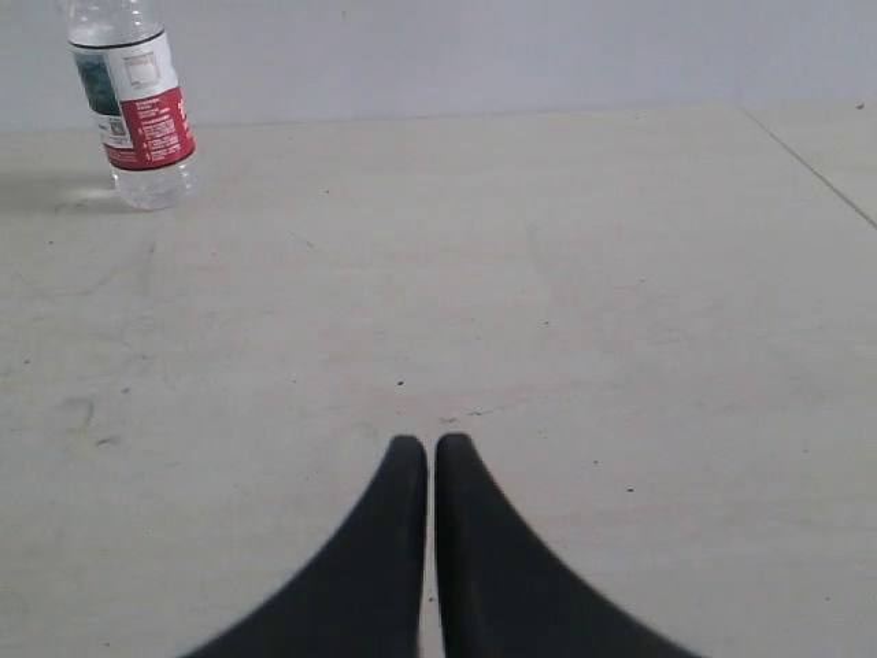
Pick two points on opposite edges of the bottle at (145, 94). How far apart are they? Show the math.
True size: about 6.0 cm
Opposite edges: (91, 110), (178, 85)
Size in the image = sqrt((178 - 91)^2 + (110 - 85)^2) = 91 px
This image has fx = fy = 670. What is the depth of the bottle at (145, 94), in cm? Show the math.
Distance = focal length * true size / size in the image = 670 * 6.0 / 91 = 44.2 cm
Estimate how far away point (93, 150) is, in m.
0.60
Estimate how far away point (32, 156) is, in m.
0.59
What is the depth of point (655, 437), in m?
0.33
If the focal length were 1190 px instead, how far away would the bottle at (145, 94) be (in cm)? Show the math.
Distance = focal length * true size / size in the image = 1190 * 6.0 / 91 = 78.5 cm
